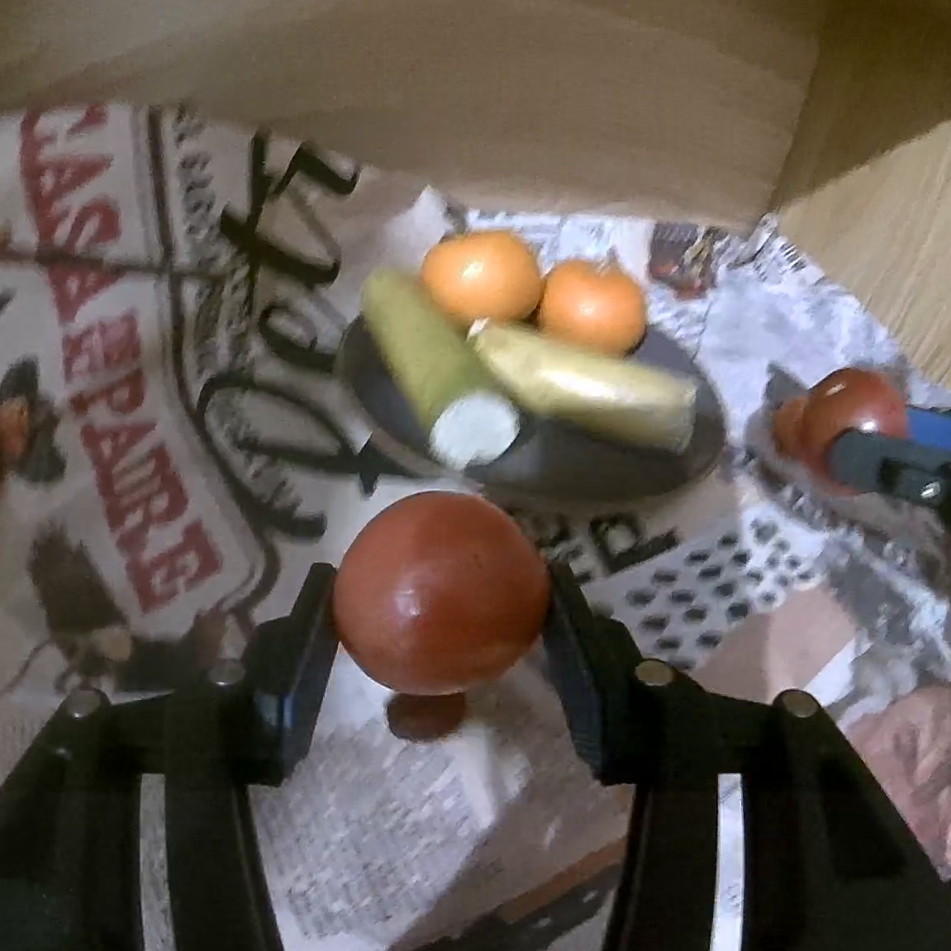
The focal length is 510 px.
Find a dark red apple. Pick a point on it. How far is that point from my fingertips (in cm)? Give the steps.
Where the fingertips would meet: pixel (441, 579), depth ≈ 13.1 cm
Dark red apple: pixel (440, 591), depth ≈ 9.1 cm
Forward = object depth - fingertip depth = 9.1 - 13.1 = -4.0 cm
Right of the fingertips ≈ 0.0 cm
Down from the fingertips ≈ -0.8 cm
Distance = sqrt(forward^2 + right^2 + down^2) = sqrt((-4.0)^2 + 0.0^2 + (-0.8)^2) = 4.1 cm
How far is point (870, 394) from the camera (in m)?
0.126
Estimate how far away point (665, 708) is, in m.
0.068
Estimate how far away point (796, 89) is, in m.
0.295
